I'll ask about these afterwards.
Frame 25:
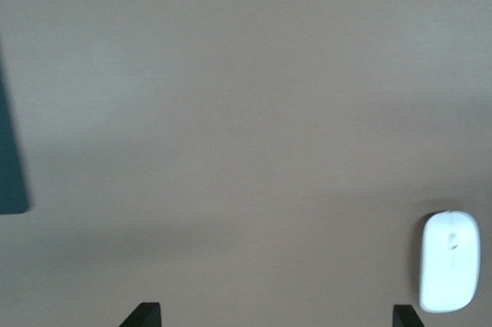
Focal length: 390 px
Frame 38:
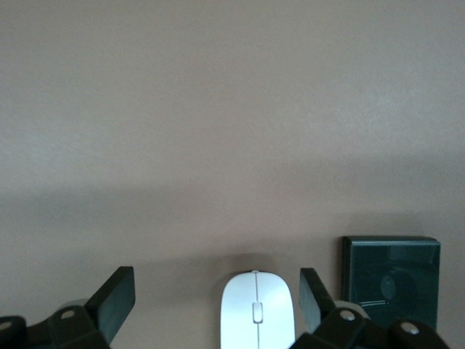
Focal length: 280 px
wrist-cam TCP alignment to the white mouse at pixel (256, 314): right by 27 mm / down by 47 mm
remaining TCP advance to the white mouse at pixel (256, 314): 47 mm
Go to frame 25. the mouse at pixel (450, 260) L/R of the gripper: right
